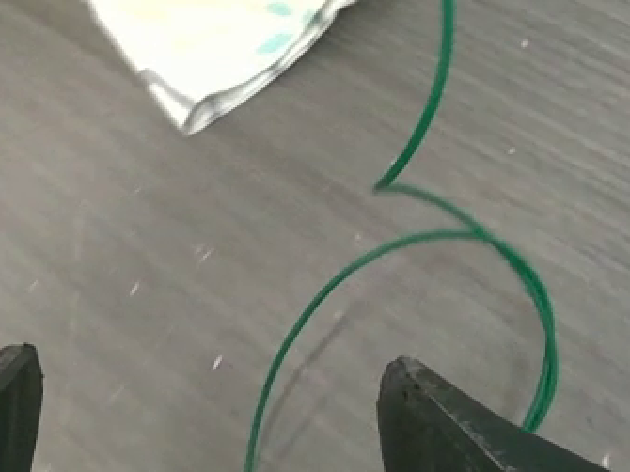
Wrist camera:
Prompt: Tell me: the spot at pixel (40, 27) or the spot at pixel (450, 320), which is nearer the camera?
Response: The spot at pixel (450, 320).

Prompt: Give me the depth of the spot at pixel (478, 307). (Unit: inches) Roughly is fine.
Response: 9 inches.

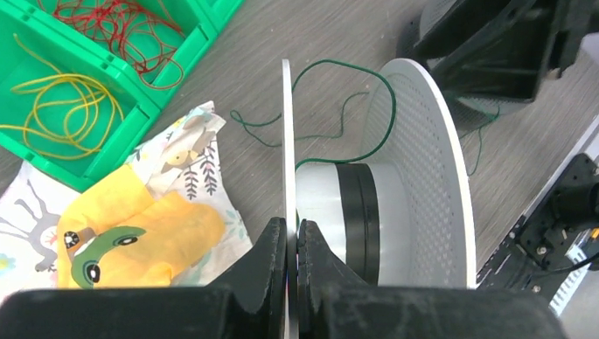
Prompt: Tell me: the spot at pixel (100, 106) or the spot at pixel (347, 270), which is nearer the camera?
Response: The spot at pixel (347, 270).

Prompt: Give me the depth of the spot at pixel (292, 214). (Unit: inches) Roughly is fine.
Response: 5 inches.

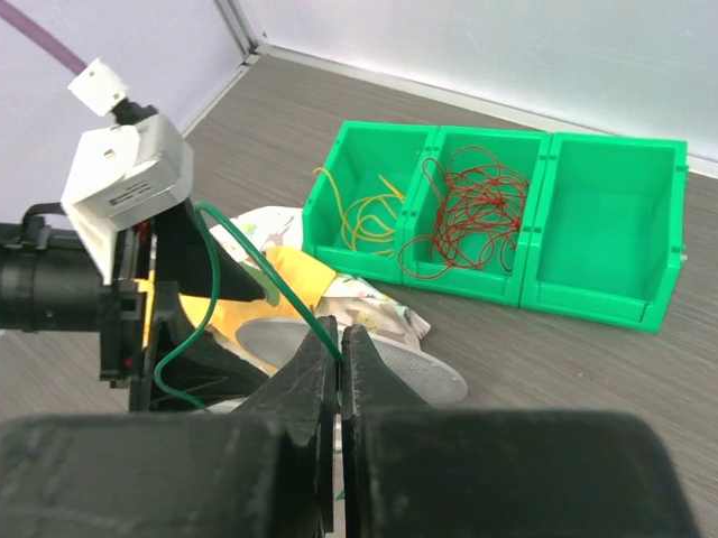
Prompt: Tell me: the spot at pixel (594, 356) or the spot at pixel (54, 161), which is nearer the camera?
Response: The spot at pixel (594, 356).

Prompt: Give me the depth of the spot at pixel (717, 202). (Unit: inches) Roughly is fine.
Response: 20 inches.

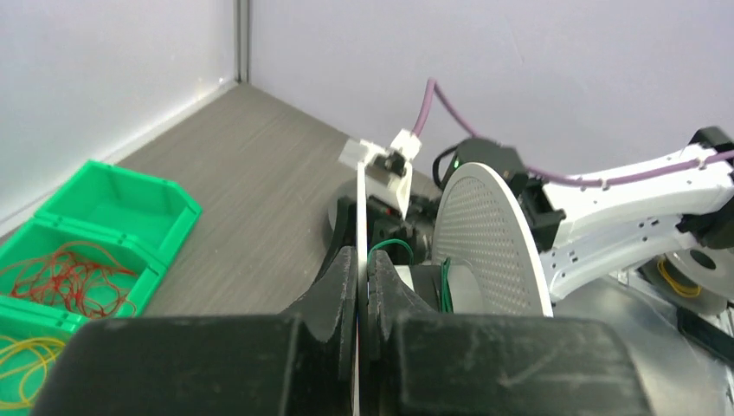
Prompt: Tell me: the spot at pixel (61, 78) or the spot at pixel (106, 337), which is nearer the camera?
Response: The spot at pixel (106, 337).

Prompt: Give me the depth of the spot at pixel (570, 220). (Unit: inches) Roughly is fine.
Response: 15 inches.

